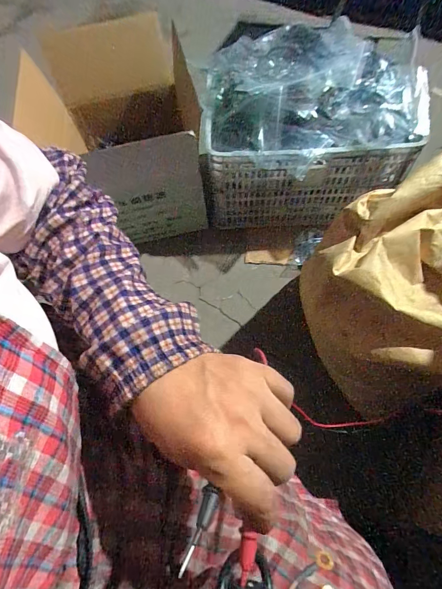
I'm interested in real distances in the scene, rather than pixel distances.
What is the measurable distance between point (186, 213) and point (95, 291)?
0.882 metres

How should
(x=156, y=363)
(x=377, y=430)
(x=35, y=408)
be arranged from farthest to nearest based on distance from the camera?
(x=377, y=430) → (x=156, y=363) → (x=35, y=408)

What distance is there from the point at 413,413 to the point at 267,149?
0.679m

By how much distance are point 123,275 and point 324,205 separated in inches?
36.30

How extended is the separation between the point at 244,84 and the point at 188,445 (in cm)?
91.1

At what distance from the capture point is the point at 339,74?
0.767 meters

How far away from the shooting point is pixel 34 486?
0.597 ft

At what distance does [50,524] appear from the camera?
0.636ft

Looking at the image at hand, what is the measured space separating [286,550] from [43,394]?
0.245 meters

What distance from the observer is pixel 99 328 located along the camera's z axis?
24.3 centimetres

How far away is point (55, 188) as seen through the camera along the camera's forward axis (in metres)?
0.282

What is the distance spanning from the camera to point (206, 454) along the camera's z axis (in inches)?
7.47

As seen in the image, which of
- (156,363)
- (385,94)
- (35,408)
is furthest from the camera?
(385,94)

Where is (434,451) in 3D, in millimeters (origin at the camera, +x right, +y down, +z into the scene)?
(333, 246, 517)

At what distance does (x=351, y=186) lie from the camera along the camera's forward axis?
0.969m

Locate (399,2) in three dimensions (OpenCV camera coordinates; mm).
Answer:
(619, -1014, 1148)

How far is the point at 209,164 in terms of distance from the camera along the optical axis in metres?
0.919

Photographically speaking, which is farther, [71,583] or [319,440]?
[319,440]

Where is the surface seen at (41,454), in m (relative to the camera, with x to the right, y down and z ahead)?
(-0.100, 0.089, 0.185)

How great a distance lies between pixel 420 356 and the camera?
0.553 metres

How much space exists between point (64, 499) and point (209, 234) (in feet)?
3.295

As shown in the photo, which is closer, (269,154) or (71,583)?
(71,583)

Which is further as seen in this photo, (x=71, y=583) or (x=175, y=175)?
(x=175, y=175)
